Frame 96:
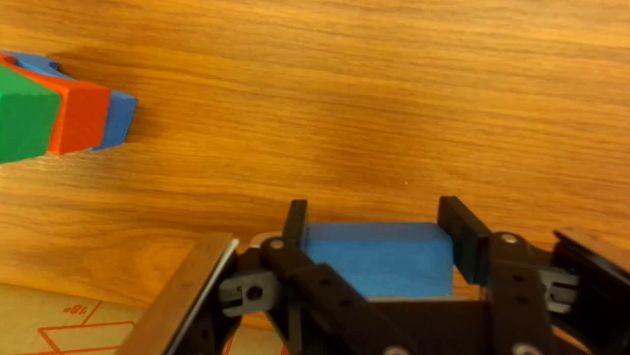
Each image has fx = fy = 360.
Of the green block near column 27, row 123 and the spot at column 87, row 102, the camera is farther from the spot at column 87, row 102.
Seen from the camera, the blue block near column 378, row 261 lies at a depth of 141 mm.
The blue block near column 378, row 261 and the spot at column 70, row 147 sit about 146 mm from each other.
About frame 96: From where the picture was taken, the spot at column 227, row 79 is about 204 mm away.
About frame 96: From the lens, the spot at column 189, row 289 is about 94 mm away.
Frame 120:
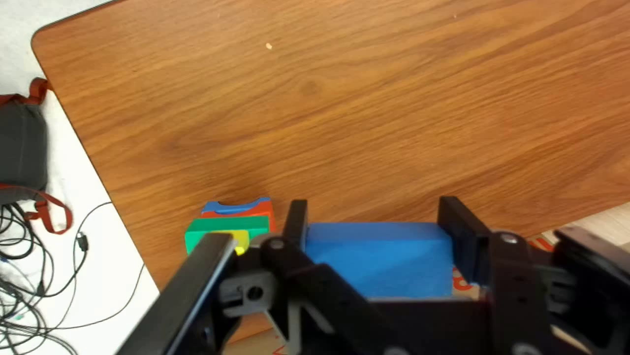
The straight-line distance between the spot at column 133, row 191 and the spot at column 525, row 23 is 390 mm.
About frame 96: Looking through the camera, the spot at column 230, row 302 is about 109 mm away.
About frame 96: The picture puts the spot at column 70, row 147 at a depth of 165 mm.
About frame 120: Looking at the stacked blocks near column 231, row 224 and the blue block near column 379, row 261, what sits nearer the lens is the blue block.
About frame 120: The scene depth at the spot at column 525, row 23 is 325 mm.
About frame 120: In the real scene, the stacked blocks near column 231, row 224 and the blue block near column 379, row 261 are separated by 157 mm, point to point.
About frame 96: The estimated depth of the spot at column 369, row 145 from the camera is 206 mm.
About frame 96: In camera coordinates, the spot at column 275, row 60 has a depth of 198 mm.
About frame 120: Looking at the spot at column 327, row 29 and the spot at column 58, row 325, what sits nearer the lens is the spot at column 327, row 29.
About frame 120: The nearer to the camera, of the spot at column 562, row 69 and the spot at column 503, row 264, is the spot at column 503, row 264.
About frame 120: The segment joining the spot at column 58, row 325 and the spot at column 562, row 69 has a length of 1437 mm.
